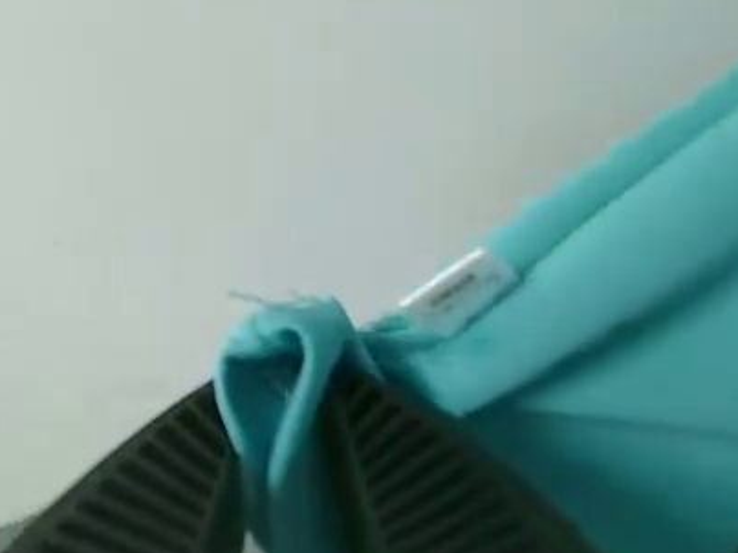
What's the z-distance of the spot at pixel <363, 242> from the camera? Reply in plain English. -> In this image, the depth of the spot at pixel <363, 242> is roughly 60.5 cm.
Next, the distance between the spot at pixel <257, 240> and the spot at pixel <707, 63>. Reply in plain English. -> In the real scene, the spot at pixel <257, 240> and the spot at pixel <707, 63> are separated by 33.7 cm, point to point.
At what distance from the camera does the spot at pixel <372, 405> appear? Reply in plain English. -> As far as I can tell, the spot at pixel <372, 405> is 11.9 cm from the camera.
